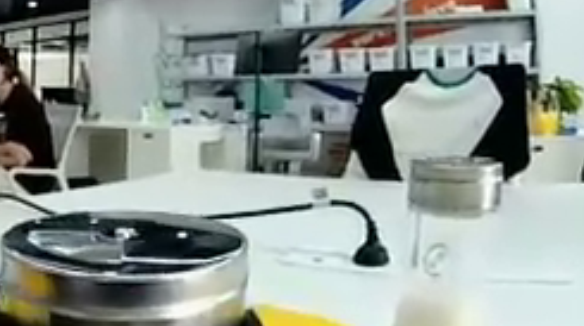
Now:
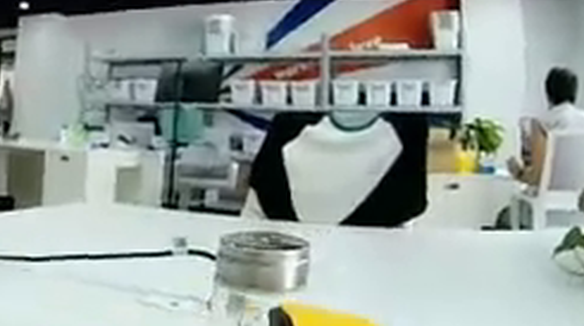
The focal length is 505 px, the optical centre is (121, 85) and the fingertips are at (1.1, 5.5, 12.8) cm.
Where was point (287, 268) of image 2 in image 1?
[485, 185]
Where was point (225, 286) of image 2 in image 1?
[421, 211]
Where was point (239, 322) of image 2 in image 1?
[425, 258]
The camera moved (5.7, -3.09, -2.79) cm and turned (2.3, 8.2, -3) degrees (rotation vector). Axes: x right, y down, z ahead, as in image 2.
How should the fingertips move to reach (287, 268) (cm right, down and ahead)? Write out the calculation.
In image 1: (485, 185)
Lens distortion: too large to triangulate
Estimated depth ≈ 24.4 cm
Right of the camera ≈ 8.8 cm
Down from the camera ≈ 9.8 cm
From the fingertips = (right, down, depth) − fingertips = (8.8, 9.8, 24.4) − (1.1, 5.5, 12.8) = (7.7, 4.3, 11.6) cm
Between the fingers? no
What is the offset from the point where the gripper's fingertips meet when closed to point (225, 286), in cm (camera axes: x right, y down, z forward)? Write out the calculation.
In image 1: (421, 211)
Lens distortion: too large to triangulate
Estimated depth ≈ 25.5 cm
Right of the camera ≈ 5.7 cm
Down from the camera ≈ 11.0 cm
From the fingertips = (right, down, depth) − fingertips = (5.7, 11.0, 25.5) − (1.1, 5.5, 12.8) = (4.6, 5.5, 12.7) cm
Between the fingers? no
